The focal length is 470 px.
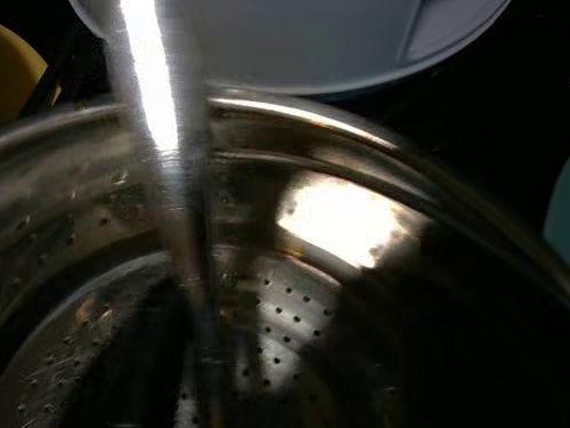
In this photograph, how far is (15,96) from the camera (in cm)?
20.0

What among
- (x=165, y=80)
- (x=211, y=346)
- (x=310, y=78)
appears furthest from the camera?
(x=310, y=78)

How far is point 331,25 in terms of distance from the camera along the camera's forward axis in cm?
15.7

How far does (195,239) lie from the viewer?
0.229 feet

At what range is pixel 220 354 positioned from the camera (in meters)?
0.098

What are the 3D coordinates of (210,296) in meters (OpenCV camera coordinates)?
(-0.013, 0.015, 0.081)

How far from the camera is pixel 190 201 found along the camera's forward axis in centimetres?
6.0

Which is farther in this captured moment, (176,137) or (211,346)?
(211,346)

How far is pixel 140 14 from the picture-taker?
0.061m

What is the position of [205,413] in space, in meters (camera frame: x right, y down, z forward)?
(-0.017, 0.044, 0.098)

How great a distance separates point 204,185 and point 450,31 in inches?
6.30

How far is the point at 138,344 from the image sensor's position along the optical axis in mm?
106

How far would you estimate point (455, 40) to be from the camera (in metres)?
0.186

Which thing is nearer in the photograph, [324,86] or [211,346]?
[211,346]

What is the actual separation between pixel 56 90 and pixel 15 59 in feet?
0.097

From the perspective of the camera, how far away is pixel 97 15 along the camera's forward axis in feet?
0.671

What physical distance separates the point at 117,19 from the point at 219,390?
0.076 meters

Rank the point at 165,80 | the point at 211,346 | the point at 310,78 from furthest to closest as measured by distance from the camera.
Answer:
the point at 310,78, the point at 211,346, the point at 165,80

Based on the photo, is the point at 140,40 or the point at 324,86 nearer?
the point at 140,40

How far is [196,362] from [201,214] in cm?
4.9

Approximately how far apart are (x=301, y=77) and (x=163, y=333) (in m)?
0.110

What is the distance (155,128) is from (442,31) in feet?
0.533

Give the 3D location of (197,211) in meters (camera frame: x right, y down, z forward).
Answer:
(-0.012, 0.000, 0.063)
